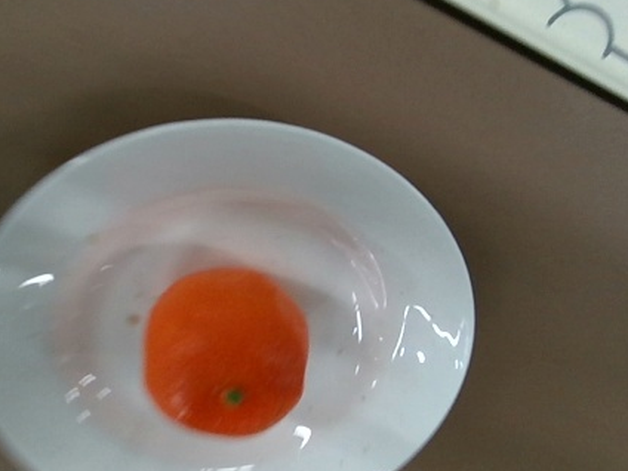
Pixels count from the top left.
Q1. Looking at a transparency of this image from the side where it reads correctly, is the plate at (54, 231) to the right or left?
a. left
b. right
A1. a

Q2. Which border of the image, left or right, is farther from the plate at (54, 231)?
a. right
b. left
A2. a

